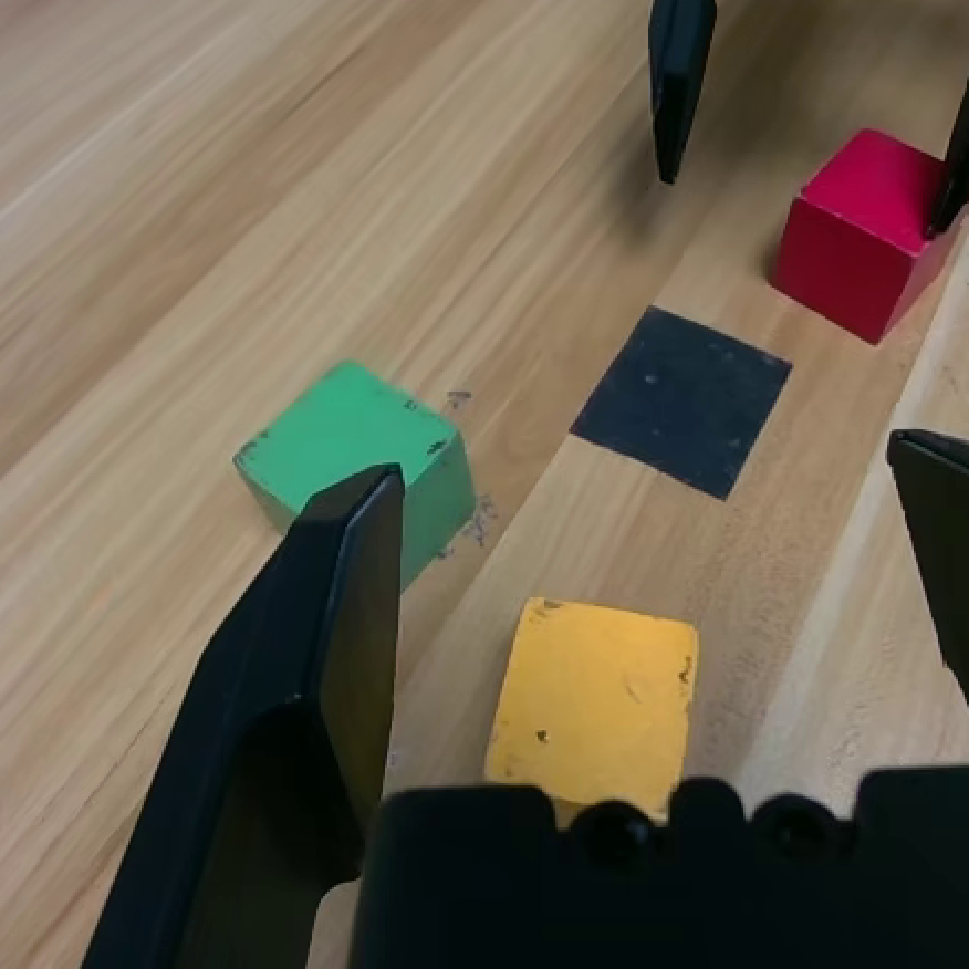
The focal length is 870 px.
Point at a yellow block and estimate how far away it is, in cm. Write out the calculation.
Pixel: (598, 686)
Edges: (501, 696), (687, 734)
Size in pixels = √((687 − 501)² + (734 − 696)²) = 190 px
Physical size ≈ 3.8 cm
Depth = focal length × physical size ÷ size in pixels = 870 × 3.8 ÷ 190 = 17.4 cm
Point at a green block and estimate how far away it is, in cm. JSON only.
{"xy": [352, 425], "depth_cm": 21.3}
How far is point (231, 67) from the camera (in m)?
0.356
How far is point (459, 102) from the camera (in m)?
0.339
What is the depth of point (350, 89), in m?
0.346
